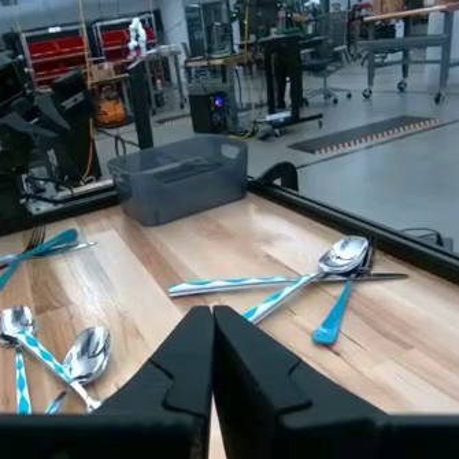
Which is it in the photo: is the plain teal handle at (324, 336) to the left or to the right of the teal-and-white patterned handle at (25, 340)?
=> right
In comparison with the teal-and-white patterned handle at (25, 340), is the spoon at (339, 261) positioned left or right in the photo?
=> right
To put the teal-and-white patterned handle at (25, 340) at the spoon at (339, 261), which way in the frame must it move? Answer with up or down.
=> up
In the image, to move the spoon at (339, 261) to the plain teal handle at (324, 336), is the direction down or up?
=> down
